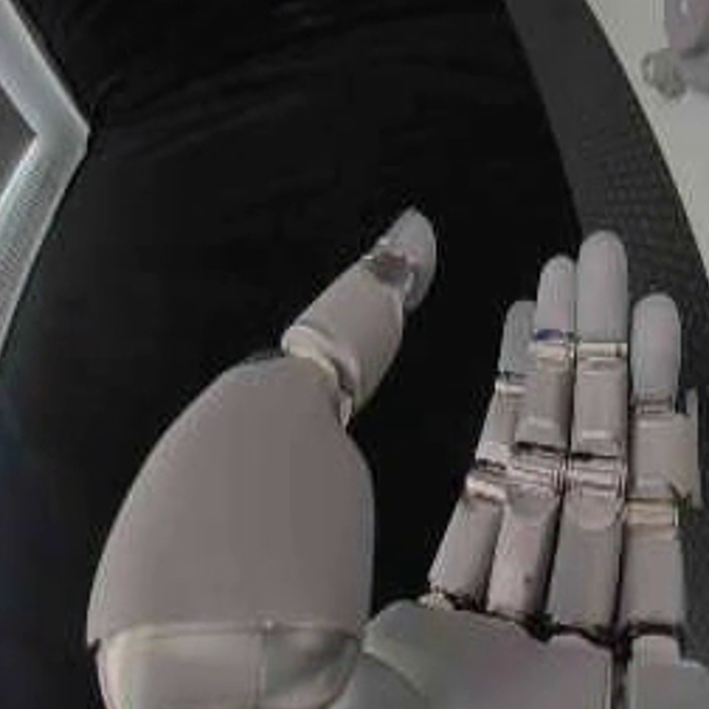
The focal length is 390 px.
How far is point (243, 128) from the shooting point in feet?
3.81

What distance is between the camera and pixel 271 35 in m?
1.34

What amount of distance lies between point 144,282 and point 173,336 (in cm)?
22.5

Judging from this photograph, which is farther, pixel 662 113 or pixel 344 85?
pixel 344 85

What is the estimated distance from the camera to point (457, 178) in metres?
0.86

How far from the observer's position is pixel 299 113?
1.10 m

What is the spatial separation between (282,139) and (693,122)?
1.10 meters

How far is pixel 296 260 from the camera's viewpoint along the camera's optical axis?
88.7 centimetres

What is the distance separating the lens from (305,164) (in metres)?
1.00

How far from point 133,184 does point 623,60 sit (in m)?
1.49

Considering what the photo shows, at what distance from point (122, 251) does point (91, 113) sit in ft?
3.38

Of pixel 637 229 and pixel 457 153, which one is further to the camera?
pixel 457 153

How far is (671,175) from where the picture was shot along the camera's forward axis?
0.536 feet

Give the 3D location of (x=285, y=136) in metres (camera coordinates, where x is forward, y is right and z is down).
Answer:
(1.075, -0.213, -0.517)

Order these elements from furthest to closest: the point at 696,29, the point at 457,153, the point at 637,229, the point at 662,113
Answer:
the point at 457,153, the point at 637,229, the point at 662,113, the point at 696,29

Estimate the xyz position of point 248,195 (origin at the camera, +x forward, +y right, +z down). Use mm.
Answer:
(1019, -296, -351)

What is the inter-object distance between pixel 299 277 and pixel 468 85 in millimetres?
652

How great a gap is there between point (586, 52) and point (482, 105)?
760 millimetres

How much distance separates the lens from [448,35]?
3.506 ft

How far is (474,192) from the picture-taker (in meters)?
0.82

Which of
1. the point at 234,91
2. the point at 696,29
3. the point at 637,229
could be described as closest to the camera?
the point at 696,29

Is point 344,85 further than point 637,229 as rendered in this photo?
Yes

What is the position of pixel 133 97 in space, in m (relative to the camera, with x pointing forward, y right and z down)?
(1.523, -1.060, -0.968)
